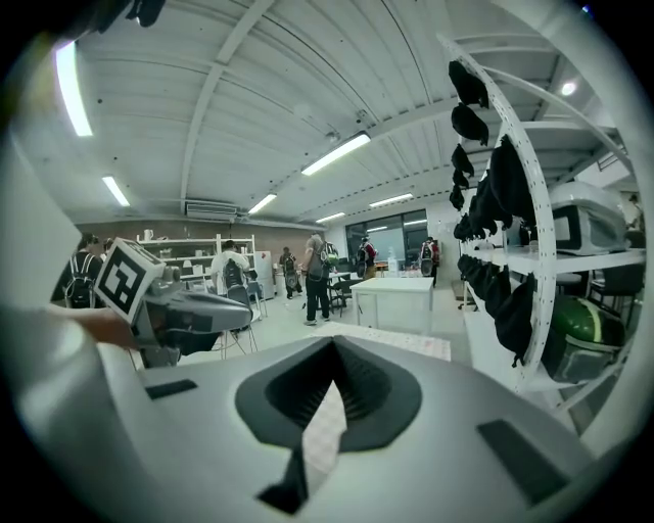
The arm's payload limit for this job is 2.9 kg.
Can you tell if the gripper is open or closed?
Not clearly visible
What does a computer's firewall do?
Filters network traffic
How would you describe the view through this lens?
Wide fisheye with dark corners
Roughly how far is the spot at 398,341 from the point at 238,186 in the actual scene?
11.5 feet
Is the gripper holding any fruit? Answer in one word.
No
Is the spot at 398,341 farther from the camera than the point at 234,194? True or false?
False
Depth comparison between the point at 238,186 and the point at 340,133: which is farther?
The point at 238,186
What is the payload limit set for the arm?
The arm's payload limit is 2.9 kg.
